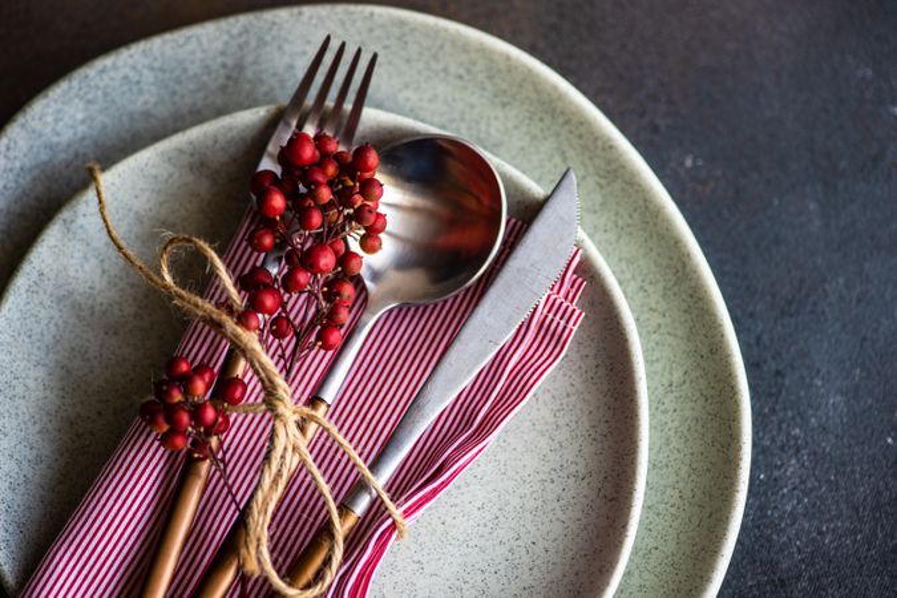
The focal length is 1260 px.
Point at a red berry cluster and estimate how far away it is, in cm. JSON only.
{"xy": [312, 267], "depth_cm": 37.2}
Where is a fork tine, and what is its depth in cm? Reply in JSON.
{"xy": [293, 109], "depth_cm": 41.4}
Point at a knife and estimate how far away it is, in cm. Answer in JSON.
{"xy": [467, 352], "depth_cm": 39.5}
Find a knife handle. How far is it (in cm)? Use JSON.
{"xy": [319, 549], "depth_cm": 38.4}
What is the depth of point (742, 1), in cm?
48.5
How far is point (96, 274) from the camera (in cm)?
41.6
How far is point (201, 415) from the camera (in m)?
0.37
